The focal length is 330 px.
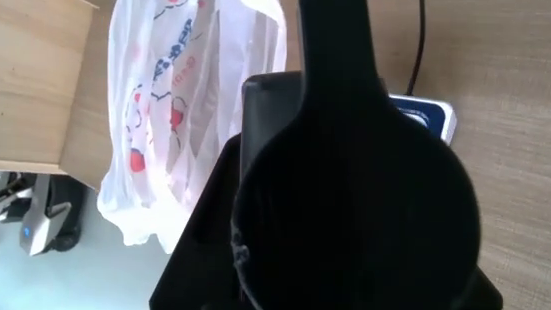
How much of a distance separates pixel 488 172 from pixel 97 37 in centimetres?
70.1

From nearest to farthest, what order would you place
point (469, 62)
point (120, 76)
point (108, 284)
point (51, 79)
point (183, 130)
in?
1. point (469, 62)
2. point (120, 76)
3. point (183, 130)
4. point (51, 79)
5. point (108, 284)

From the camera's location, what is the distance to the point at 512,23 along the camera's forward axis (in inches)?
12.15

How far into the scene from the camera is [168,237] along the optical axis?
0.365m

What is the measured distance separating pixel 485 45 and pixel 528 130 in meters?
0.090

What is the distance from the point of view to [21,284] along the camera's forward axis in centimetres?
204.7

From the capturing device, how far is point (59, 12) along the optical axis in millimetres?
586

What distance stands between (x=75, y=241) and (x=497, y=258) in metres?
2.027

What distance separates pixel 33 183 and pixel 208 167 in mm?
1767

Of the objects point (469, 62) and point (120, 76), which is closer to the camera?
point (469, 62)

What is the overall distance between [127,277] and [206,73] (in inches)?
57.64

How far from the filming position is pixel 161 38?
15.79 inches

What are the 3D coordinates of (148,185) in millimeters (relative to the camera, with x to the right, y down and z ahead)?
(-147, 36, 378)

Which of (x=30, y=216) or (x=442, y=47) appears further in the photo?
(x=30, y=216)

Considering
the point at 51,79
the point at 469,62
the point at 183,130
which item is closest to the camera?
the point at 469,62

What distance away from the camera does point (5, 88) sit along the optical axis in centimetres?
55.3

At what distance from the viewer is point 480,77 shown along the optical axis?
1.037ft

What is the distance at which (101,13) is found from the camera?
640mm

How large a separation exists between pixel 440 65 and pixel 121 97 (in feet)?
1.161

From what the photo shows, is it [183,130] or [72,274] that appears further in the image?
[72,274]

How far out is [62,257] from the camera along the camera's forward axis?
6.122ft

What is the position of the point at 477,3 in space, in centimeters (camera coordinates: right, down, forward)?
(19.8, -14.9, 32.5)

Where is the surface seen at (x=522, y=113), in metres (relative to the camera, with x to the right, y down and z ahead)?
(0.222, -0.037, 0.296)
